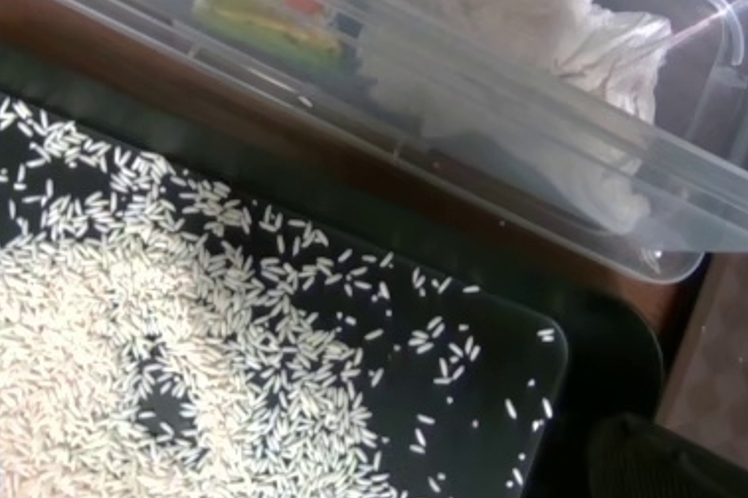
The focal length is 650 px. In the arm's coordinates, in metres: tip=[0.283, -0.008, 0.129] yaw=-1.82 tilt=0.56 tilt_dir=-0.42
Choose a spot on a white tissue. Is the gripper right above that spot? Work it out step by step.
White tissue: at (535, 18)
Spot straight below the gripper: (242, 355)
Error right in the picture ~ 0.094 m
Error up in the picture ~ 0.115 m
Picture right, in the arm's axes = (cos(yaw), sin(yaw)) = (cos(-1.82), sin(-1.82)) = (-0.247, -0.969)
Picture up, in the arm's axes = (-sin(yaw), cos(yaw)) = (0.969, -0.247)
Move = error right * picture right + error up * picture up = 0.094 * (-0.247, -0.969) + 0.115 * (0.969, -0.247) = (0.088, -0.119) m
Target = tip + move = (0.283, -0.008) + (0.088, -0.119) = (0.371, -0.127) m
Length of the move = sqrt(0.088**2 + (-0.119)**2) = 0.148 m
Lined up (within 0.02 m)? 0.148 >= 0.02, so no
